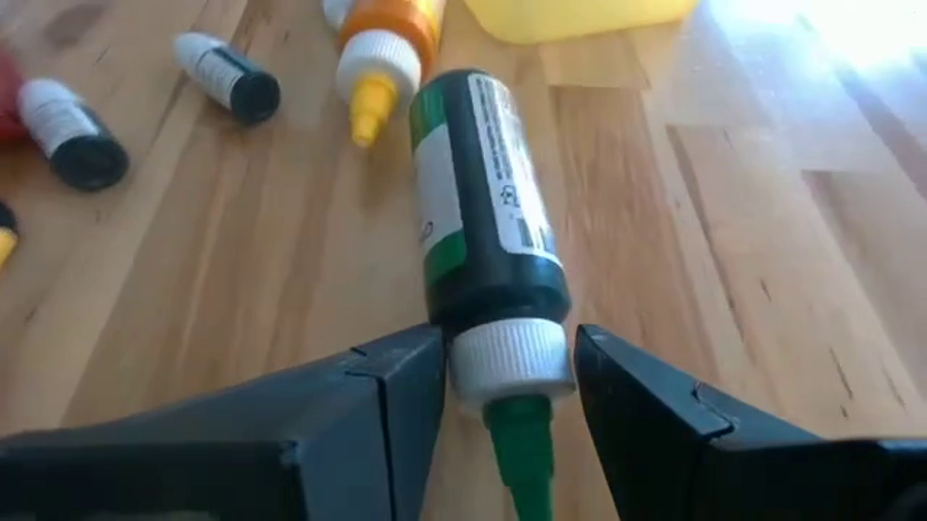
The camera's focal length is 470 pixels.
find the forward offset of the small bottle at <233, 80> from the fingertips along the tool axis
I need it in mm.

about 74 millimetres

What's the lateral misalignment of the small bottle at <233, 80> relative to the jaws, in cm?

left 9.2 centimetres

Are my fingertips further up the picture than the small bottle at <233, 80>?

no

